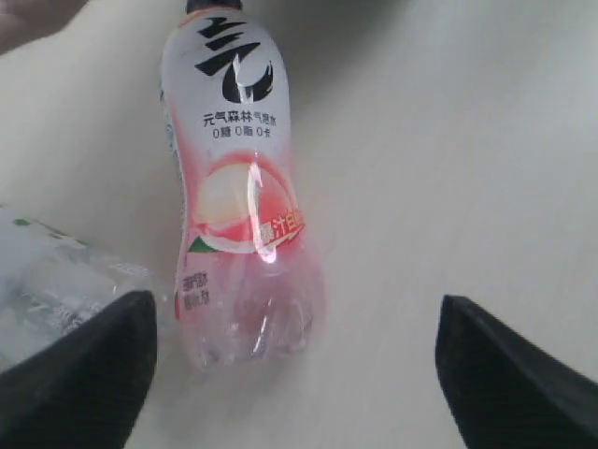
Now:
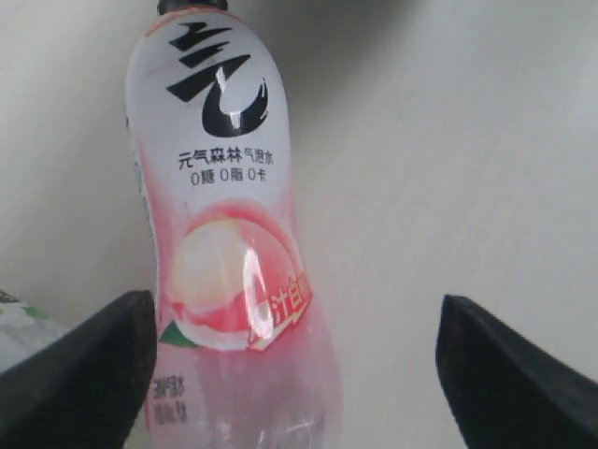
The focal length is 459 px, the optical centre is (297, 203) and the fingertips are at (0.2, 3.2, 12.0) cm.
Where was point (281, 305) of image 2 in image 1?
[280, 226]
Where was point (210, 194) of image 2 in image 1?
[228, 144]
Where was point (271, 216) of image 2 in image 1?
[274, 164]
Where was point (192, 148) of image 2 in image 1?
[214, 110]
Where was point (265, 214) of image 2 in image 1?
[270, 162]
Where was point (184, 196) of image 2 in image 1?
[207, 146]
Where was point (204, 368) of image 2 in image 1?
[222, 265]
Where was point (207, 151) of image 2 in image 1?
[226, 112]
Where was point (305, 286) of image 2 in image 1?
[299, 217]
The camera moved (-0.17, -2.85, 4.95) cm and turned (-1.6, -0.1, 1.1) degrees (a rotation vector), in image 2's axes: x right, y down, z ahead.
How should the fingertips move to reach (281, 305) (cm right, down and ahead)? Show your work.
In image 1: (280, 226)
Lens distortion: small
Without the rotation = (280, 226) rotated by (1.6, 0.1, -1.1) degrees = (281, 213)
Parallax in y = 213 - 305 = -92 px
Pixels from centre = 213 - 203 = 10 px
Depth = (focal length * move down - pixels from centre * move ahead) / parallax = (459 * (-2.85) - 10 * 4.95) / (-92) = (-1308.15 - 49.5) / (-92) = -1357.65 / (-92) = 14.8 cm
Right of the camera = (x - centre x) * depth / focal length = (281 - 297) * 14.8 / 459 = -0.5 cm
Down from the camera = (y - centre y) * depth / focal length = (305 - 203) * 14.8 / 459 = 3.3 cm
From the fingertips = (right, down, depth) - fingertips = (-0.5, 3.3, 14.8) - (0.2, 3.2, 12.0) = (-0.7, 0.1, 2.8) cm
Between the fingers? no
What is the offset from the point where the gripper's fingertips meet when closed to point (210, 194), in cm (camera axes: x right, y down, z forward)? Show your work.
In image 1: (228, 144)
Lens distortion: small
Without the rotation = (228, 144) rotated by (1.6, 0.1, -1.1) degrees = (227, 132)
Parallax in y = 132 - 194 = -62 px
Pixels from centre = 132 - 203 = -71 px
Depth = (focal length * move down - pixels from centre * move ahead) / parallax = (459 * (-2.85) - (-71) * 4.95) / (-62) = (-1308.15 - (-351.45)) / (-62) = -956.7 / (-62) = 15.4 cm
Right of the camera = (x - centre x) * depth / focal length = (210 - 297) * 15.4 / 459 = -2.9 cm
Down from the camera = (y - centre y) * depth / focal length = (194 - 203) * 15.4 / 459 = -0.3 cm
From the fingertips = (right, down, depth) - fingertips = (-2.9, -0.3, 15.4) - (0.2, 3.2, 12.0) = (-3.1, -3.5, 3.4) cm
Between the fingers? no
